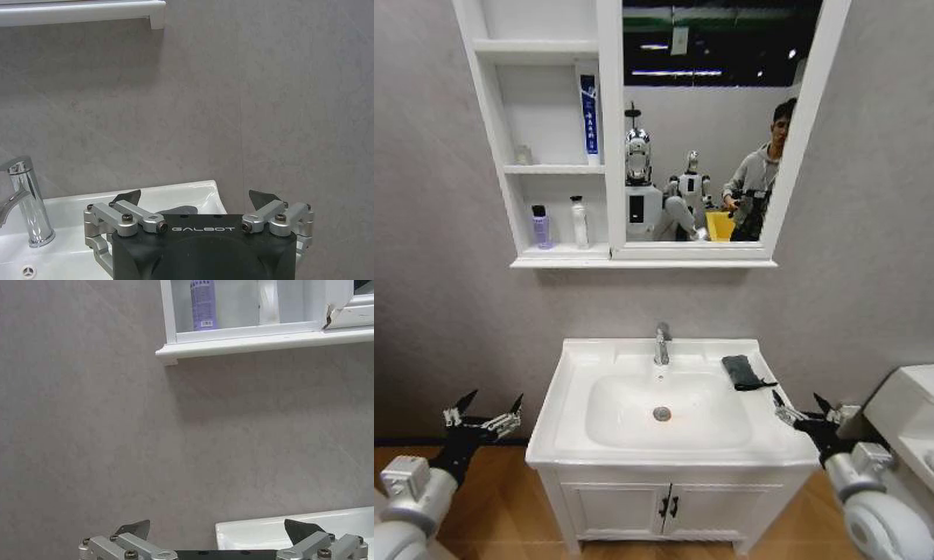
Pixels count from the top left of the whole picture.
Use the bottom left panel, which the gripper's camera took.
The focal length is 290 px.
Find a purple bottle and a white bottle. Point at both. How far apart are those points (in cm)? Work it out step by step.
Purple bottle: at (203, 303), depth ≈ 51.4 cm
White bottle: at (268, 301), depth ≈ 51.2 cm
Offset in the image plane ≈ 11.7 cm
Depth offset = 51.4 - 51.2 = 0.2 cm
Distance = √(offset in the image plane² + depth offset²) = √(11.7² + 0.2²) = 11.7 cm
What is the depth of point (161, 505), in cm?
67.7
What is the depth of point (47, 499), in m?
0.67
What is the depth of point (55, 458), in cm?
64.7
